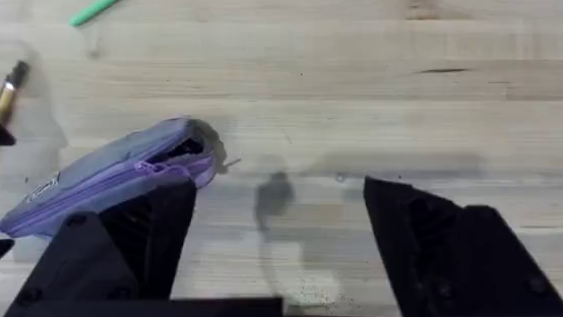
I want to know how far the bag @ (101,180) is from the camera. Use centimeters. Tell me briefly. In this image, the depth of the bag @ (101,180) is roughly 33.2 centimeters.
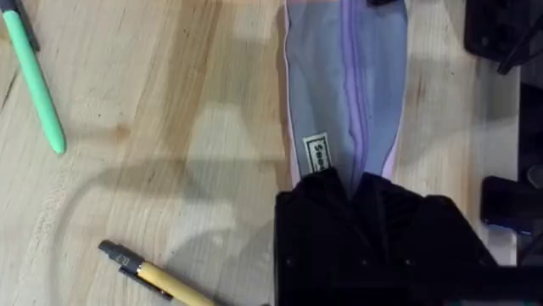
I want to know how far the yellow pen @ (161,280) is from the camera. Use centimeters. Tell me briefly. In this image, the depth of the yellow pen @ (161,280) is roughly 22.1 centimeters.
